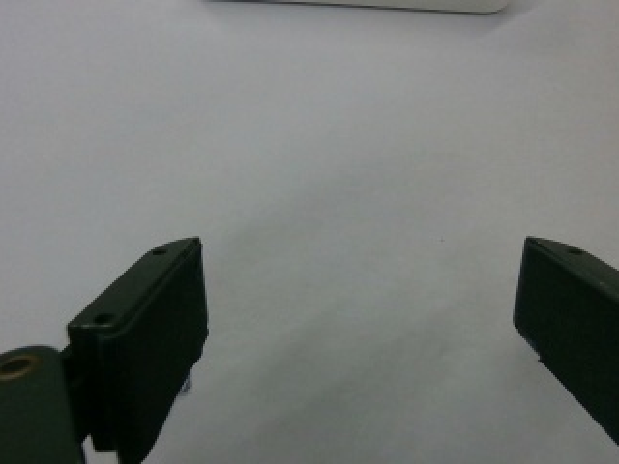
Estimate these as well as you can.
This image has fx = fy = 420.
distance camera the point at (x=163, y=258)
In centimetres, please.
8.7

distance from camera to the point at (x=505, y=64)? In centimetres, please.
17.8

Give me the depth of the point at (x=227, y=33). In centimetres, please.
21.4

